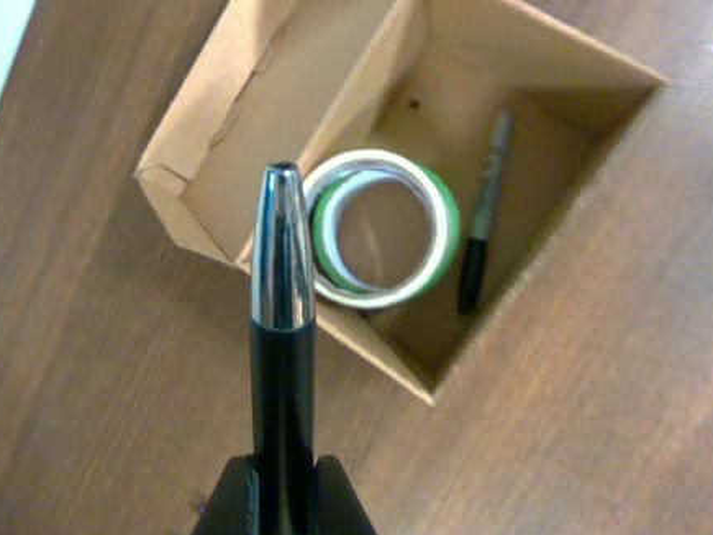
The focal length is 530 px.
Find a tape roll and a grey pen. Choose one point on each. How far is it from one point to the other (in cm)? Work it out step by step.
Tape roll: at (359, 169), depth ≈ 31.5 cm
Grey pen: at (282, 329), depth ≈ 8.1 cm
Difference in the image plane ≈ 9.0 cm
Depth difference = 31.5 − 8.1 = 23.4 cm
Total distance = √(difference in the image plane² + depth difference²) = √(9.0² + 23.4²) = 25.1 cm
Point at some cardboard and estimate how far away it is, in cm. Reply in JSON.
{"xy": [326, 76], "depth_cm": 30.0}
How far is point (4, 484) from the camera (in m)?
0.48
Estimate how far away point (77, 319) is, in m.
0.45
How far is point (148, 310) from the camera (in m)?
0.43
